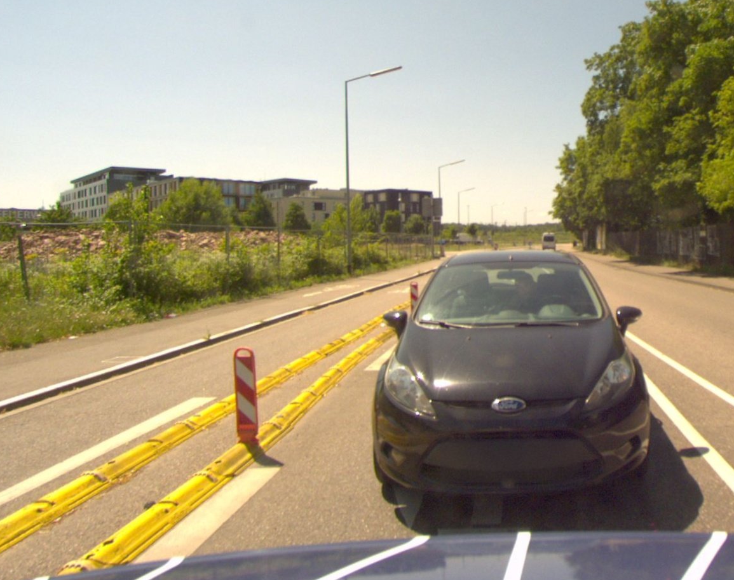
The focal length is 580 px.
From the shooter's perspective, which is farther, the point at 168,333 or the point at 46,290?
the point at 46,290

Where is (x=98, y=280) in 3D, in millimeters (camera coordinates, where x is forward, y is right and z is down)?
(13789, -5102, -278)

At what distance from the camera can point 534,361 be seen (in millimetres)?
3486

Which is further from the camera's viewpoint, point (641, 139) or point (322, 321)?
point (641, 139)

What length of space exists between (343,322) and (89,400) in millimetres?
6079

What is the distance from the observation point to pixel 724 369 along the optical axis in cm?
649

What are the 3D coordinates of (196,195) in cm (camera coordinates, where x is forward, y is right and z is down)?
(7082, -1734, -1074)

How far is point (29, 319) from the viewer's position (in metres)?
12.3

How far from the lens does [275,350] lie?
396 inches

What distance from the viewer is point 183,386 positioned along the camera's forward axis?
795 cm

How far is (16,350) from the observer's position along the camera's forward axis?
10.2 metres

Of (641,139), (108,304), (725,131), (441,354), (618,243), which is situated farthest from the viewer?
(618,243)

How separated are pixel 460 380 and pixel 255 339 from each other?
848 centimetres

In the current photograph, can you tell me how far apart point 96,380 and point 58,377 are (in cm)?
62

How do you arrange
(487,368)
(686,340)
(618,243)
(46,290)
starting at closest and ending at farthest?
1. (487,368)
2. (686,340)
3. (46,290)
4. (618,243)

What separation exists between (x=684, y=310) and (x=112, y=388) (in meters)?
11.0

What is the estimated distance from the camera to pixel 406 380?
3.51 metres

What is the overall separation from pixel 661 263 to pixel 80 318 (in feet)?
83.3

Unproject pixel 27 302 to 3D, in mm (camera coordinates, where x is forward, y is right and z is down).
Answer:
(15026, -6860, 179)

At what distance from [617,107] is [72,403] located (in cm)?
3312

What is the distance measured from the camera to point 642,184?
23.1 m

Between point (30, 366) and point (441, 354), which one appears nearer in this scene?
point (441, 354)

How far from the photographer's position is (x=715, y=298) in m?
14.3
